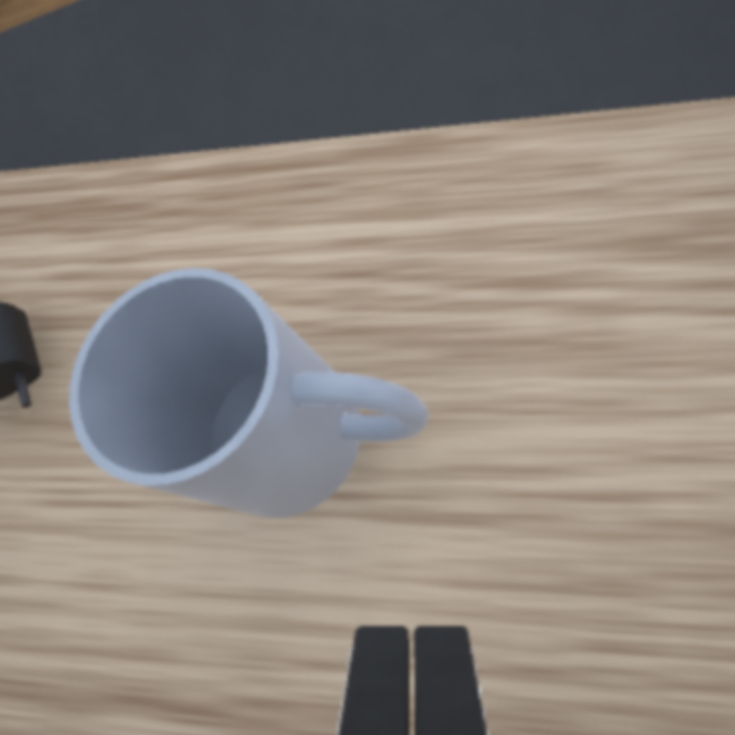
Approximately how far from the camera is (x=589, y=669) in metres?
0.225

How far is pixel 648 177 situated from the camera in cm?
27.5

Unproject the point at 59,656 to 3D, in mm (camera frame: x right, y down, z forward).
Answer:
(-123, 116, 278)

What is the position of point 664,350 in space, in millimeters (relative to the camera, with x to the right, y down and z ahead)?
(117, -7, 251)

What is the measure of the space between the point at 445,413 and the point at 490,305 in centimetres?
5.0

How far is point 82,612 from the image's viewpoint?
28.2 centimetres

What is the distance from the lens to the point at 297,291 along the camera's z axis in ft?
0.995

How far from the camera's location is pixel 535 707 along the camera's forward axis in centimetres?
22.6

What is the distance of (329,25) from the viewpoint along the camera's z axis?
0.352 meters

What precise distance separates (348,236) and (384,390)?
0.127 meters

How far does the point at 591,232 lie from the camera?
0.274 meters

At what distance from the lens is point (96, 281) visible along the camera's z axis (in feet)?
1.102
